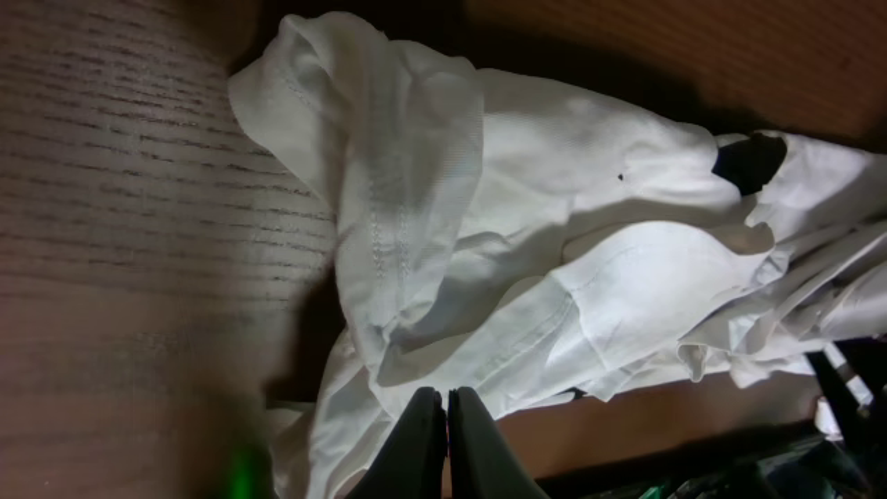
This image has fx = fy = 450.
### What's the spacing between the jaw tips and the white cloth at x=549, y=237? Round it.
8 centimeters.

